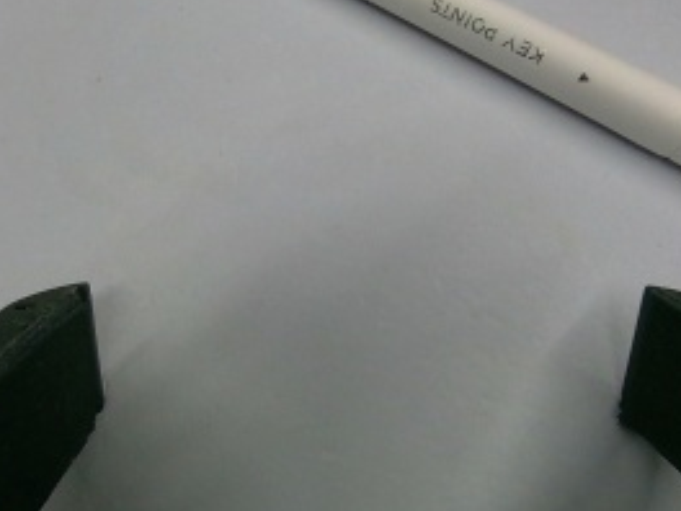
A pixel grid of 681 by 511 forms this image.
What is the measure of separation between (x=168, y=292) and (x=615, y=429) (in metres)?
0.08

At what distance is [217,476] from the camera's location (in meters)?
0.09

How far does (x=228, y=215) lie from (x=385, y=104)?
0.05 m

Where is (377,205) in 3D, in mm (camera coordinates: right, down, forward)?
(8, -10, 117)

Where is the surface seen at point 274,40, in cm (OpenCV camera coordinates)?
(-1.6, -5.3, 13.9)

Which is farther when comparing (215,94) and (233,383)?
(215,94)

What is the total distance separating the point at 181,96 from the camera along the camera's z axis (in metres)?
0.13

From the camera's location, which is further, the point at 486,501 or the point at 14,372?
the point at 486,501

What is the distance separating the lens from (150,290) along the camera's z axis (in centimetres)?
10.6

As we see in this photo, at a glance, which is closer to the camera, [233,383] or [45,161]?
[233,383]

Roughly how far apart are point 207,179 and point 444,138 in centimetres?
5.3

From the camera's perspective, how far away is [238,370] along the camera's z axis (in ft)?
0.33

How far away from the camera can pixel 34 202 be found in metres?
0.11

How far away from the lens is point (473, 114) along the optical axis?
130mm

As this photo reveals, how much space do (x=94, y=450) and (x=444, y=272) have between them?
0.235ft

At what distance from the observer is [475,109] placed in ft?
0.43

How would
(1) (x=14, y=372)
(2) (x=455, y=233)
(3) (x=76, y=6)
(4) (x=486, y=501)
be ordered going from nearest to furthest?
(1) (x=14, y=372), (4) (x=486, y=501), (2) (x=455, y=233), (3) (x=76, y=6)

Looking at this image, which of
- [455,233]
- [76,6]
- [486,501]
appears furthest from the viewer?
[76,6]

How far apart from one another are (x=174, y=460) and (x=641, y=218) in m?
0.10

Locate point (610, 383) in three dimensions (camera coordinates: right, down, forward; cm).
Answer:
(4.8, 2.3, 10.2)

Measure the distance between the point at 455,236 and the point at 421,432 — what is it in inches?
1.57

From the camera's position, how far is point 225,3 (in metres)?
0.14

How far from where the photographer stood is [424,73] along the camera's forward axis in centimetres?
13.5
